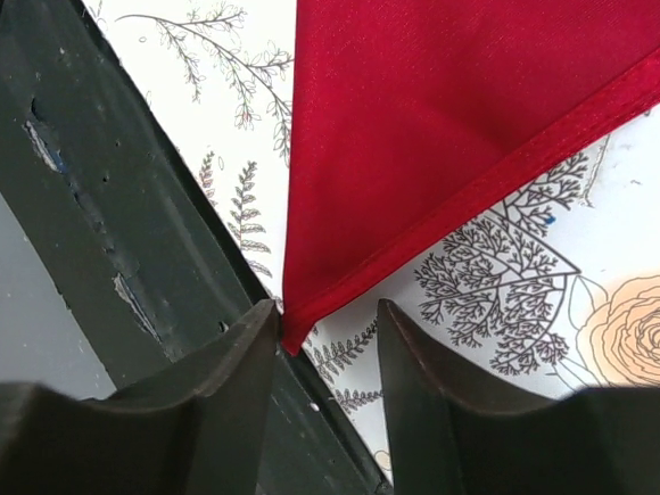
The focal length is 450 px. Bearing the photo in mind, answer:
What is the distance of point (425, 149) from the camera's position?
0.130 metres

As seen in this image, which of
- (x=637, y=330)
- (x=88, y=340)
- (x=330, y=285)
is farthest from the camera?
(x=88, y=340)

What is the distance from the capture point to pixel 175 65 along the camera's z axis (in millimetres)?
170

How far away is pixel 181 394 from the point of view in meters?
0.074

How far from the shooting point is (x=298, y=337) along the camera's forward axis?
0.166m

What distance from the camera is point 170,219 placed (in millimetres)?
194

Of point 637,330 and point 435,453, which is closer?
point 435,453

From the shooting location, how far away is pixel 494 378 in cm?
8.4

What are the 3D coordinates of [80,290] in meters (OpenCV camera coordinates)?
(-0.135, 0.023, 0.239)

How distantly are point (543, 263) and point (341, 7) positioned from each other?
0.094 meters

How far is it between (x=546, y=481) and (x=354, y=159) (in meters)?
0.113

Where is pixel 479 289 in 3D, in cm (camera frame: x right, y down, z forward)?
(4.6, 1.3, 13.6)

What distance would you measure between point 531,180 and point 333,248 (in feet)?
0.212

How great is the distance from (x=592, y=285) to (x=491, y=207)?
0.034m

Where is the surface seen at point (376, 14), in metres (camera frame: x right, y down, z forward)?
(0.013, -0.066, 0.127)

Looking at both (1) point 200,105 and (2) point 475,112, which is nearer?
(2) point 475,112

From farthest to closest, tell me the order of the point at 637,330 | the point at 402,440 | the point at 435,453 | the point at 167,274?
the point at 167,274 > the point at 637,330 > the point at 402,440 > the point at 435,453

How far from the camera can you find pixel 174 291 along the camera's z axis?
0.204 metres

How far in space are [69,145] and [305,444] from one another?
7.00 inches

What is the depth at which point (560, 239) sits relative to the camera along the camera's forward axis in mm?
122

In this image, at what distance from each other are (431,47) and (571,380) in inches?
4.07

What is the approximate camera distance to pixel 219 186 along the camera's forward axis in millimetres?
175

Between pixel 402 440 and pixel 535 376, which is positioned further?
pixel 535 376
